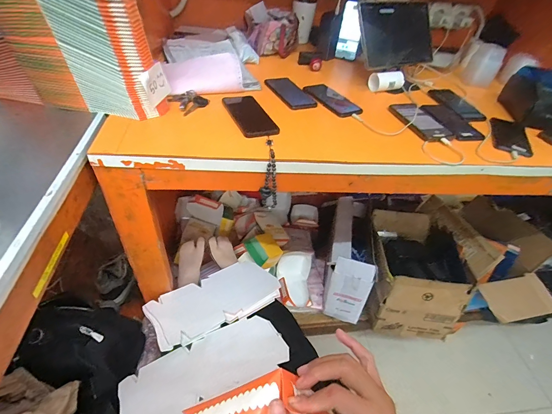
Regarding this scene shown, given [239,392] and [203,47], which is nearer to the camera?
[239,392]

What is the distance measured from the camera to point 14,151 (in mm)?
522

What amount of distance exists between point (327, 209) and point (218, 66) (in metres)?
0.92

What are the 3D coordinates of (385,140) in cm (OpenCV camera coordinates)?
(24.7, -15.0, 67.6)

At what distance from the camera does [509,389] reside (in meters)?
1.11

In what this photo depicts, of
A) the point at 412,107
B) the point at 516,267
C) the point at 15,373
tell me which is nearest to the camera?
the point at 15,373

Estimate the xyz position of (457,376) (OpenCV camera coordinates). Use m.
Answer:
(0.689, 0.642, 1.139)

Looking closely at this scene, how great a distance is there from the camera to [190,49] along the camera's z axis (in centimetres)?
87.6

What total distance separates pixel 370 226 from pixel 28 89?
1.01m

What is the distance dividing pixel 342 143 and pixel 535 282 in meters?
0.91

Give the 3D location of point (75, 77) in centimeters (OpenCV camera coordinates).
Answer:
(-36.6, -23.7, 54.8)

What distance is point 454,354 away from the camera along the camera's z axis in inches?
46.42

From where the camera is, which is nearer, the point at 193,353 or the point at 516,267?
the point at 193,353

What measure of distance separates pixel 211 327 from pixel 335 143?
531 millimetres

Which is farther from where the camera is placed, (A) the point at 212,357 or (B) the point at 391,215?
(B) the point at 391,215

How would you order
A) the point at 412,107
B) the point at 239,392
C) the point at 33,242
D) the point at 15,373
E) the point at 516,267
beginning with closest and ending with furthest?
the point at 239,392 → the point at 33,242 → the point at 15,373 → the point at 412,107 → the point at 516,267

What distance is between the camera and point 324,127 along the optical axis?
731 millimetres

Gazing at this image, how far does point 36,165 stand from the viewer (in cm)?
50.4

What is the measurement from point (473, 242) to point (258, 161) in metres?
0.90

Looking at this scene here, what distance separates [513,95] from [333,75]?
1.802ft

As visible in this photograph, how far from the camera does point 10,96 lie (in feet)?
2.01

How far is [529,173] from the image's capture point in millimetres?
656

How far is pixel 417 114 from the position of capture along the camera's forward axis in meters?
0.74
